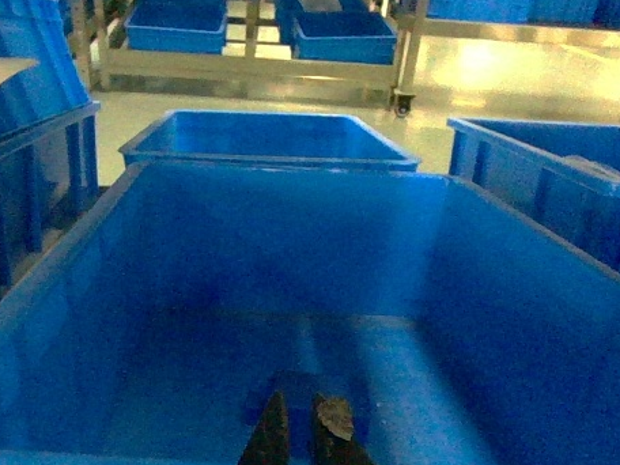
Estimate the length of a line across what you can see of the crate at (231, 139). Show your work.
Physical span ≈ 31.9 cm
Endpoints: (134, 138), (392, 142)
Span in the image = √((392 - 134)² + (142 - 138)²) = 258 px
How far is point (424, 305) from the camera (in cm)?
56.7
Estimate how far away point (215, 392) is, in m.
0.461
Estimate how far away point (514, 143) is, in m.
0.722
